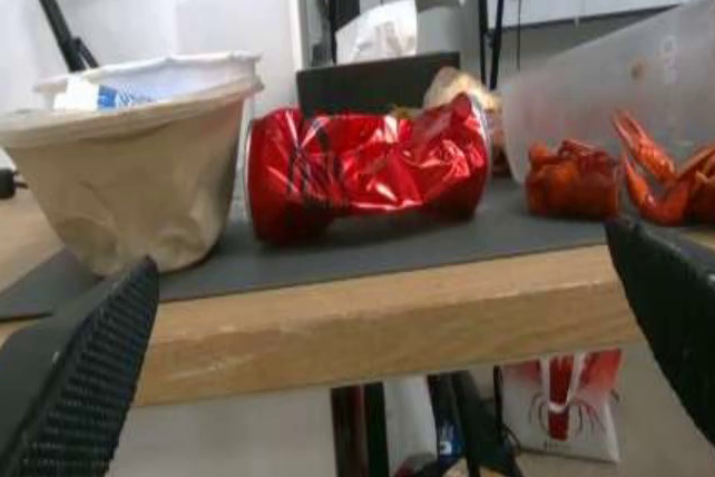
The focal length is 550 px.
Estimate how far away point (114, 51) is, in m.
0.856
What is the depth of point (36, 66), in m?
0.857
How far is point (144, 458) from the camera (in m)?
0.951
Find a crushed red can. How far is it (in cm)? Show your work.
Position in the image: (323, 168)
Endpoints: (246, 178), (488, 159)
Size in pixels = √((488 - 246)² + (178 - 159)²) = 243 px
Real size ≈ 13.0 cm
Distance = focal length × real size / size in pixels = 550 × 13.0 / 243 = 29.4 cm
